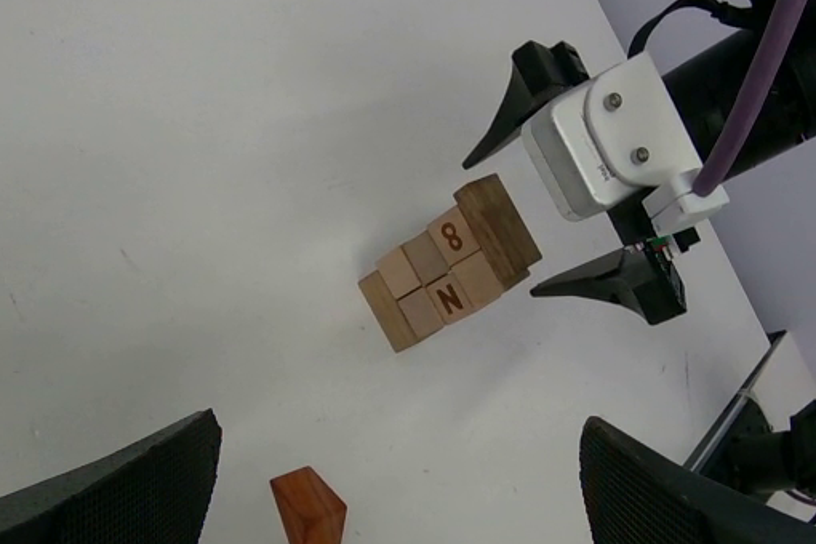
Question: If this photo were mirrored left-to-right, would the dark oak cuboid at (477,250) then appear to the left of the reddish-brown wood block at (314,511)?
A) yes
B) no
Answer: A) yes

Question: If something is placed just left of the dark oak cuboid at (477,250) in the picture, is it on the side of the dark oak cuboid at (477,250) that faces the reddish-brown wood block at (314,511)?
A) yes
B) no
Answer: A) yes

